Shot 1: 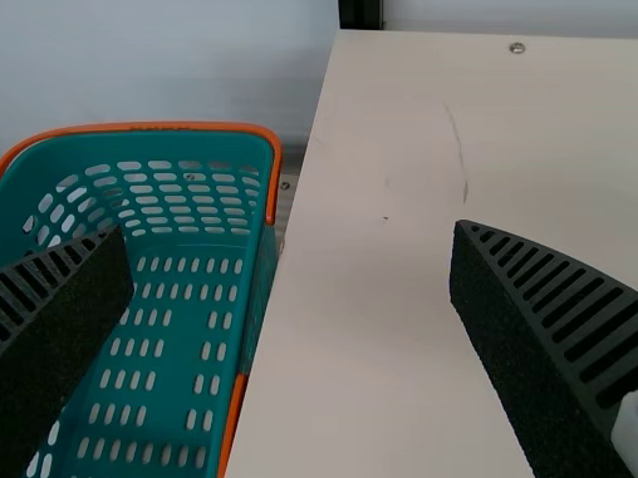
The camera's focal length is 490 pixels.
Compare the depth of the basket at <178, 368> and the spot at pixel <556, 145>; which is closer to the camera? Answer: the spot at pixel <556, 145>
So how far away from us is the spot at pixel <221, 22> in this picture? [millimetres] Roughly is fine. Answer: approx. 537 mm
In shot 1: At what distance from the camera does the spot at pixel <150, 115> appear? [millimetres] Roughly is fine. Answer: approx. 672 mm
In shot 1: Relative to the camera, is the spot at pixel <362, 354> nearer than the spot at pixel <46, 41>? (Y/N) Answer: Y
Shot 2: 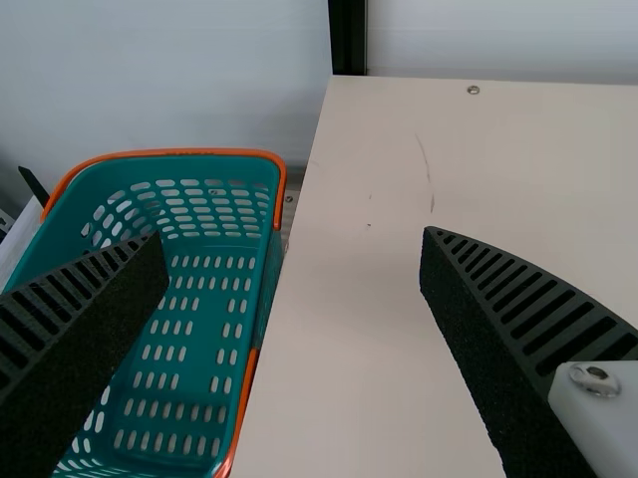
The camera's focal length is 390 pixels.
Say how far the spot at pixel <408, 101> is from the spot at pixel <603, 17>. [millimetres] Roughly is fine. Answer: approx. 234 mm
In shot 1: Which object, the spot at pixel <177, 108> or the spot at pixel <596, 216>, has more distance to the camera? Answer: the spot at pixel <177, 108>
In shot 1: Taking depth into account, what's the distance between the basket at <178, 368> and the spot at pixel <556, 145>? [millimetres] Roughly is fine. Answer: approx. 403 mm
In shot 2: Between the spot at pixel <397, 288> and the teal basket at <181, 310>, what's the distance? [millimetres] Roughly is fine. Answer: approx. 301 mm
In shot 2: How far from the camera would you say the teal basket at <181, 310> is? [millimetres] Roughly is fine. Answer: approx. 508 mm
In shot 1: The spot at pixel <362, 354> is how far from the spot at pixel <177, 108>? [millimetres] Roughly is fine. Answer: approx. 465 mm
